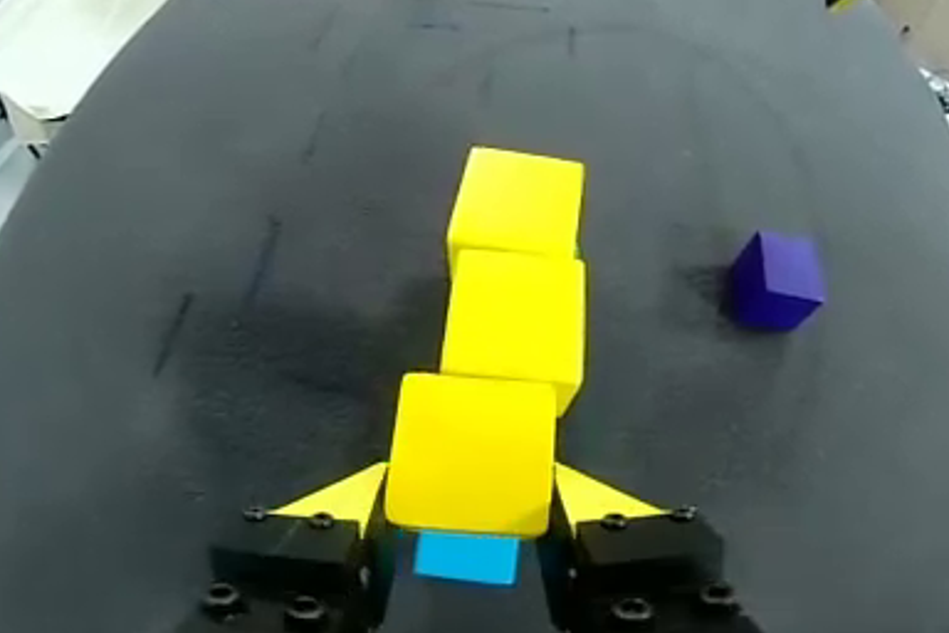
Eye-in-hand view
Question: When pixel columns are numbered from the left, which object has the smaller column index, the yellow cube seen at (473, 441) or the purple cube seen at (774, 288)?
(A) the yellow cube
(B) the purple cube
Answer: (A)

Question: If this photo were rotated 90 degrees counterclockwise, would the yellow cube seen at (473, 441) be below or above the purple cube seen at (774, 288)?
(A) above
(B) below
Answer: (B)

